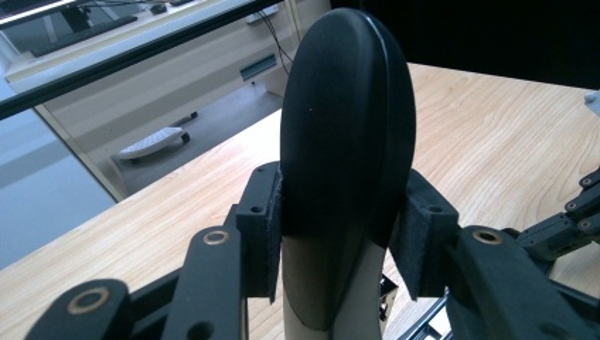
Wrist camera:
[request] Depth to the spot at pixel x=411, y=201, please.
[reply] About 8.1 cm
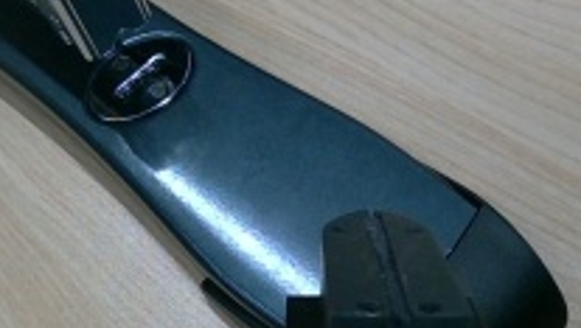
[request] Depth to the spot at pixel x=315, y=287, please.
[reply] About 11.6 cm
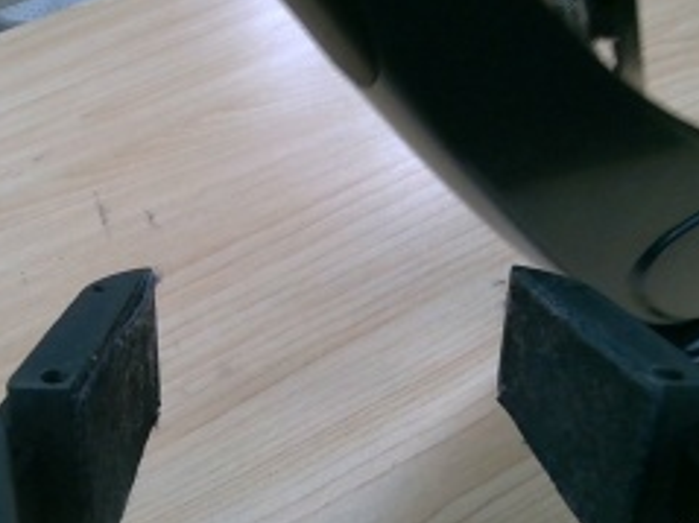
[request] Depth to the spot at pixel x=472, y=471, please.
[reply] About 19.4 cm
